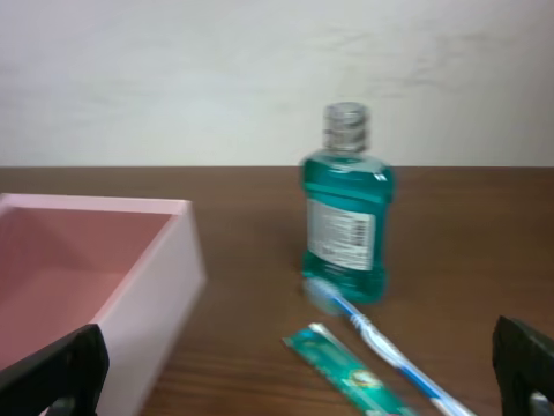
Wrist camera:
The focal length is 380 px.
Q1. Quick check: how far is the teal bottle at pixel (346,208) from the point at (27,42)?
A1. 59.6 cm.

Q2. From this vantage point, how far off is the point at (151,311)?
A2. 28.9 cm.

Q3. How long would a straight line from the point at (551,290) to the point at (523,68) be?
A3. 34.0 cm.

